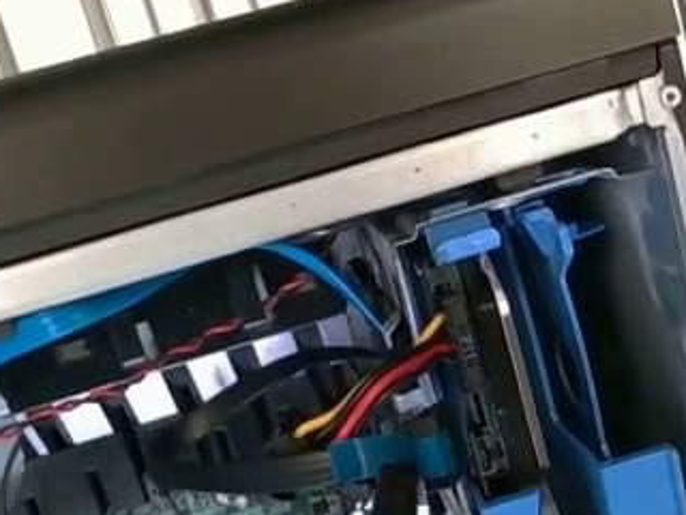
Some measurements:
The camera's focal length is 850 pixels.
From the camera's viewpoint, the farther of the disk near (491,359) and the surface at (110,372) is the surface at (110,372).
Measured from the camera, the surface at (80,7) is 348 mm away.
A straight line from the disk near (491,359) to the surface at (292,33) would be 94 mm long.
